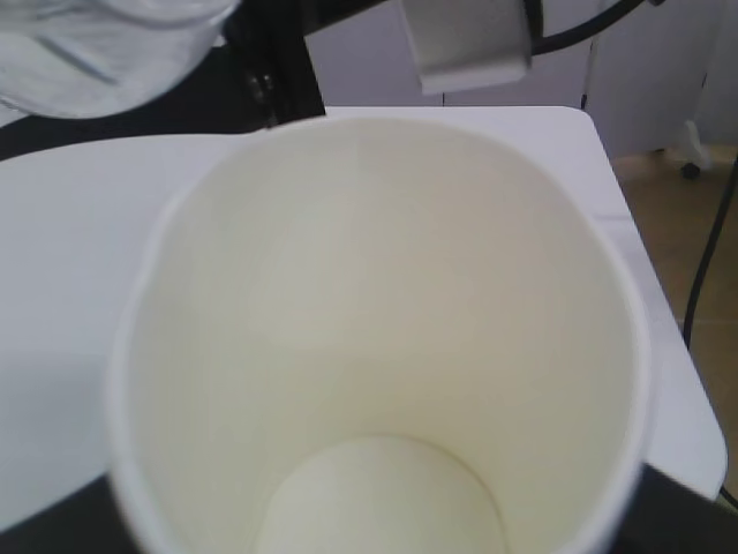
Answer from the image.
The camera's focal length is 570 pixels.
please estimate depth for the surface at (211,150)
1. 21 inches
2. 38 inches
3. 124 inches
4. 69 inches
1
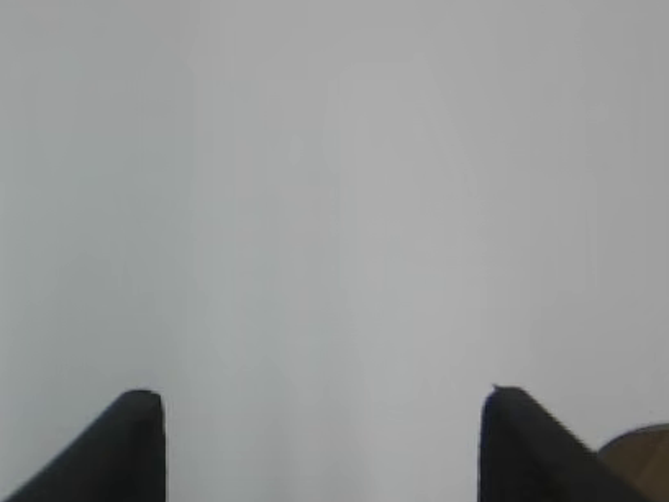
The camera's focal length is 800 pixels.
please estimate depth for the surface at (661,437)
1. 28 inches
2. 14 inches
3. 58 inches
2
